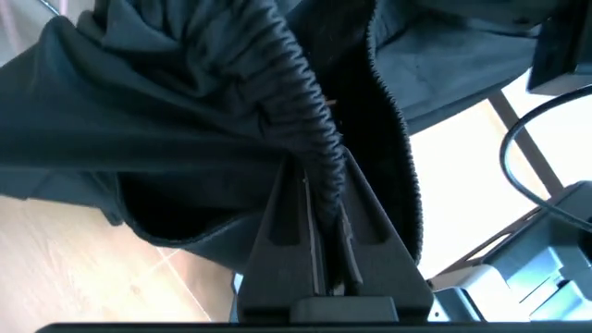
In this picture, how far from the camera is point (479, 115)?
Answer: Looks like 1.504 m.
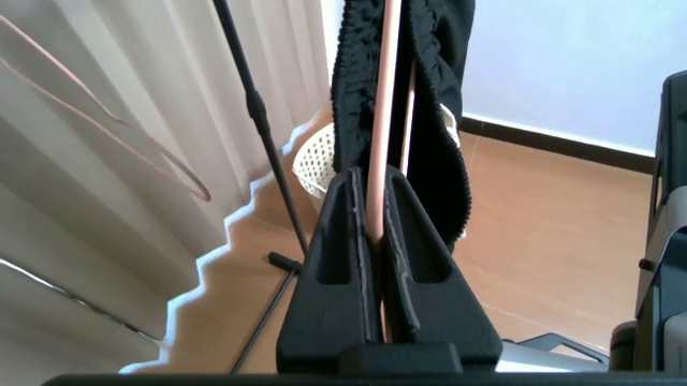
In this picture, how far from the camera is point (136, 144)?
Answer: Looks like 0.959 m.
